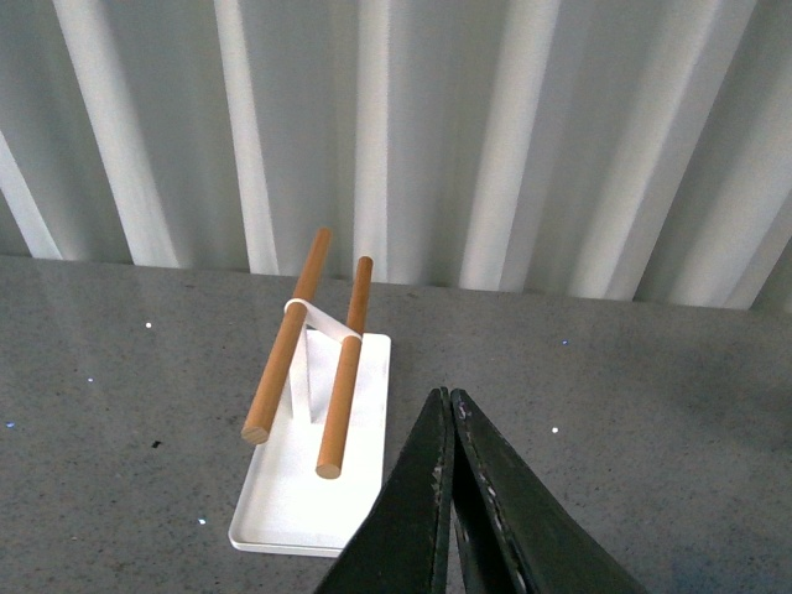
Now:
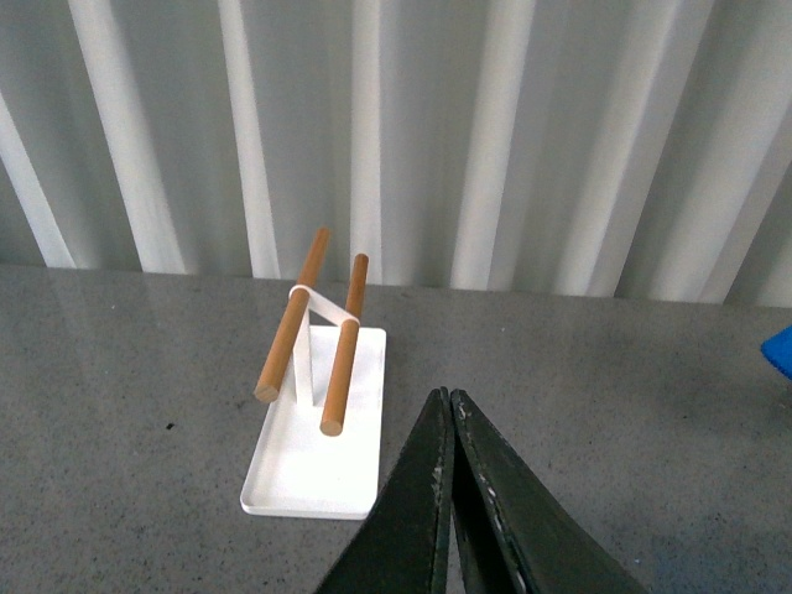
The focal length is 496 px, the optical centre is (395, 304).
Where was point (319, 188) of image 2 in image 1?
[321, 180]
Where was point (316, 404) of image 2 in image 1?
[314, 420]
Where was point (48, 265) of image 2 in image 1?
[34, 256]
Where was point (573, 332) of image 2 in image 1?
[590, 340]
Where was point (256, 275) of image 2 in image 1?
[254, 271]
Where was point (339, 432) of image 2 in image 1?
[337, 475]
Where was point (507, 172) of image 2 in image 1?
[526, 167]
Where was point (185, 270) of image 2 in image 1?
[178, 264]
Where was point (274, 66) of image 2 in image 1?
[272, 46]
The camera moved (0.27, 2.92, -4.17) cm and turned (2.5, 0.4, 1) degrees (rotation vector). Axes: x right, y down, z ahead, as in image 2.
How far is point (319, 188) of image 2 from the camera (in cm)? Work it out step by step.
Same point in image 1: (321, 180)
Lens distortion: small
With the camera's turn undone = (321, 180) rotated by (-2.5, -0.4, -1) degrees = (316, 204)
Parallax in y = 204 − 188 = 16 px
Pixels from centre = 204 − 304 = -100 px
Depth = (focal length × move down − pixels from centre × move ahead) ÷ parallax = (496 × 2.92 − (-100) × (-4.17)) ÷ 16 = (1448.32 − 417) ÷ 16 = 1031.32 ÷ 16 = 64.5 cm
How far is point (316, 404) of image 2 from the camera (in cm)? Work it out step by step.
Same point in image 1: (314, 420)
Lens distortion: small
With the camera's turn undone = (314, 420) rotated by (-2.5, -0.4, -1) degrees = (312, 445)
Parallax in y = 445 − 404 = 41 px
Pixels from centre = 445 − 304 = 141 px
Depth = (focal length × move down − pixels from centre × move ahead) ÷ parallax = (496 × 2.92 − 141 × (-4.17)) ÷ 41 = (1448.32 − (-587.97)) ÷ 41 = 2036.29 ÷ 41 = 49.7 cm
